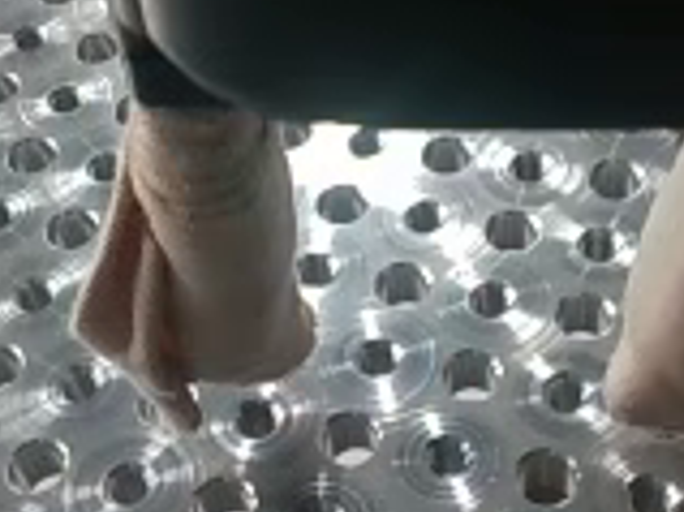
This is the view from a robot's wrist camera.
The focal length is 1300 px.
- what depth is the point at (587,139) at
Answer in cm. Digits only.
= 21.7
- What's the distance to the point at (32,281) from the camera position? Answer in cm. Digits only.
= 21.2
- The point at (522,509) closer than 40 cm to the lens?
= yep
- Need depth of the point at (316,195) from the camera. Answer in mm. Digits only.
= 216
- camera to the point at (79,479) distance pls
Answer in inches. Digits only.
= 7.3
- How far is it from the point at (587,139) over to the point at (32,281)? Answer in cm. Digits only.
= 9.4
